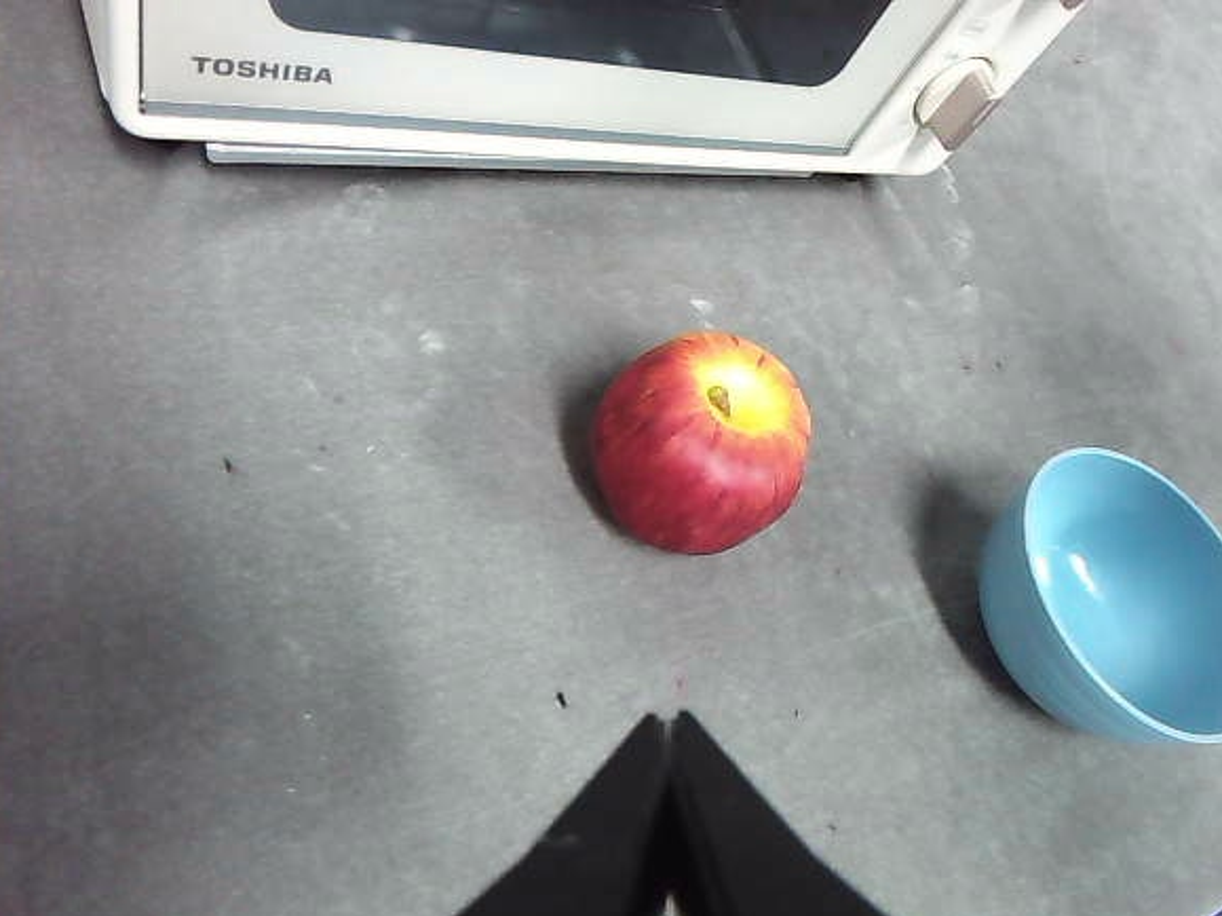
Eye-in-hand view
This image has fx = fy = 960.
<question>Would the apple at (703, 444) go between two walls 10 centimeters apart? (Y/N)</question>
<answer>Y</answer>
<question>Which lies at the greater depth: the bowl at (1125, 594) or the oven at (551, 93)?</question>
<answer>bowl</answer>
